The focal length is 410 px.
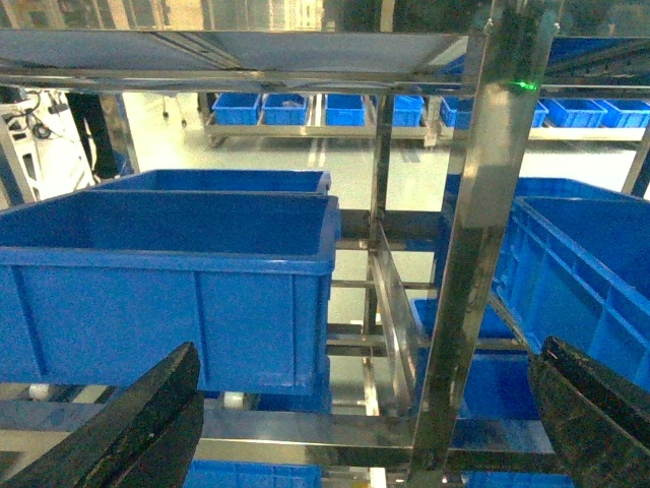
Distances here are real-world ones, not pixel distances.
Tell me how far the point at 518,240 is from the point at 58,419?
0.638 metres

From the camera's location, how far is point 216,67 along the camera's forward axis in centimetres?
47.8

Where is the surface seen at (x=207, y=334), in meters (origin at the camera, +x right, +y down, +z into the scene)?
(-0.138, 0.087, 0.447)

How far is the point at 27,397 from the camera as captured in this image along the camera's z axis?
48.7 cm

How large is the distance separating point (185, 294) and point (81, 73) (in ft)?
1.172

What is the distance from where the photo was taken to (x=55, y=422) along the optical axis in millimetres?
452

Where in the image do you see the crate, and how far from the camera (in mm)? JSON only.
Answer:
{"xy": [174, 276], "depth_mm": 414}

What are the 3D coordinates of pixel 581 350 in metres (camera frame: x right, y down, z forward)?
(0.260, 0.101, 0.432)

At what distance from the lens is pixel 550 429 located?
97 millimetres

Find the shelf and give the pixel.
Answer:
[477,203]

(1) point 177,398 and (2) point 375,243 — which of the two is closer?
(1) point 177,398

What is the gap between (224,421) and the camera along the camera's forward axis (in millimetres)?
448

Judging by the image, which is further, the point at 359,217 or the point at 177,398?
the point at 359,217

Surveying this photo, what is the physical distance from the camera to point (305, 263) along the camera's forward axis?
397 millimetres

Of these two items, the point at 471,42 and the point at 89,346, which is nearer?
the point at 471,42

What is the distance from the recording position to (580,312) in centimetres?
44.0

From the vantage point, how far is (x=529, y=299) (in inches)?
22.43

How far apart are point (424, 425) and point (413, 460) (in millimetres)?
66

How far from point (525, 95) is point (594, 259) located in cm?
25.6
